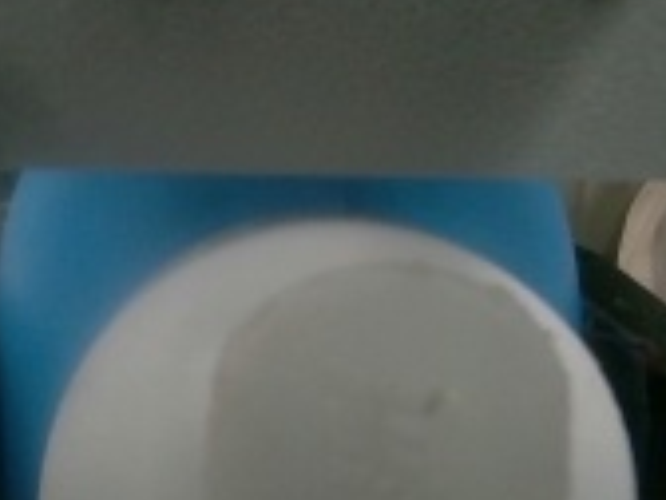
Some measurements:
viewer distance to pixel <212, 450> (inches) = 2.2
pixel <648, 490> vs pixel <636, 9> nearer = pixel <636, 9>
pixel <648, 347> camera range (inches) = 3.3
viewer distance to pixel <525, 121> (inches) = 2.3
